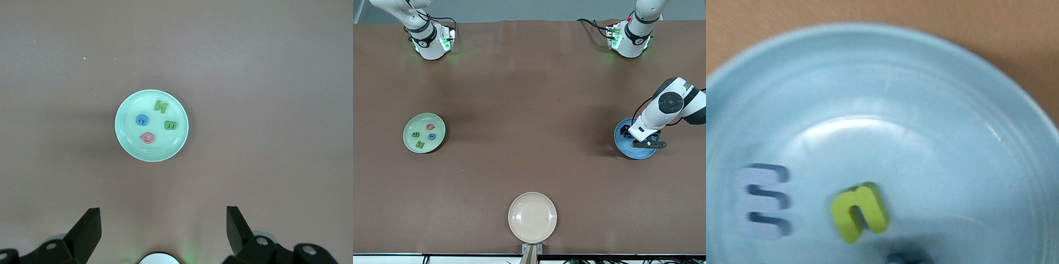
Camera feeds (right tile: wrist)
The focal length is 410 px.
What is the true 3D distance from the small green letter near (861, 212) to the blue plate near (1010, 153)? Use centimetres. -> 7.5
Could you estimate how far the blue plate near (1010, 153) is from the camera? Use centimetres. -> 17.6
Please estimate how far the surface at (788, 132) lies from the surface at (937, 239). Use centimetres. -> 8.7
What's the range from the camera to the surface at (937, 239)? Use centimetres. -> 19.3
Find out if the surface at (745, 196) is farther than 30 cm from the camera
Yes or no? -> No.
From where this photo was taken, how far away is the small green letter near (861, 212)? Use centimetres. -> 19.5
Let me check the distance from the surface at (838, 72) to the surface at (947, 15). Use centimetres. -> 5.5
